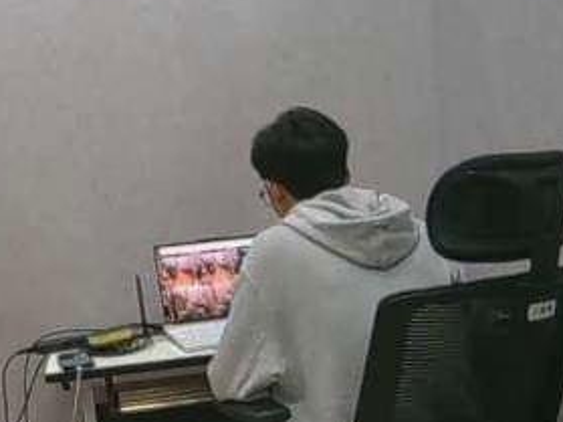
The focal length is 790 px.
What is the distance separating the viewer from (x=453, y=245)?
3.979ft

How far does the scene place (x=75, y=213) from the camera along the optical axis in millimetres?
2305

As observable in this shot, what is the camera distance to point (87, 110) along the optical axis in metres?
2.316

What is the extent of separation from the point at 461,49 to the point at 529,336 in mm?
1291

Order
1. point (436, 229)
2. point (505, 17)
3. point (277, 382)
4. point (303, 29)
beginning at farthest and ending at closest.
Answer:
point (303, 29)
point (505, 17)
point (277, 382)
point (436, 229)

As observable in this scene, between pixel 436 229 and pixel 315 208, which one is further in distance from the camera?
pixel 315 208

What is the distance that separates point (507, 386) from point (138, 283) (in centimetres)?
109.4

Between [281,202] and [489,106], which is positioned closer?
[281,202]

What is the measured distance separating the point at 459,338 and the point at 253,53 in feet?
4.526

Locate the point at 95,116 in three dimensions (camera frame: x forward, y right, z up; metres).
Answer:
(2.322, -0.544, 0.277)

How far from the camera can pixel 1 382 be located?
2.249m

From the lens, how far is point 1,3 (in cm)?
226.1

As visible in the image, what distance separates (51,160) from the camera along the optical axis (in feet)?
7.513

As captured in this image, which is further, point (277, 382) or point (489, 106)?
point (489, 106)

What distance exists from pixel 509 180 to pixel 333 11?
55.51 inches

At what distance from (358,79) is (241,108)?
36.6 centimetres

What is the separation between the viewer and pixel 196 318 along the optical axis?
2158mm

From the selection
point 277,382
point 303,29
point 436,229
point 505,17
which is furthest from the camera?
point 303,29

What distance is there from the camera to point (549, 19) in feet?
6.531

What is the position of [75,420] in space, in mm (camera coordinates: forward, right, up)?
(2265, -608, -625)

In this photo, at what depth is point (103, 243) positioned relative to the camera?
2.324 m

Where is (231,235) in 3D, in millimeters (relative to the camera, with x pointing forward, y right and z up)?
(2416, -154, -76)

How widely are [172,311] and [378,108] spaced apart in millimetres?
905
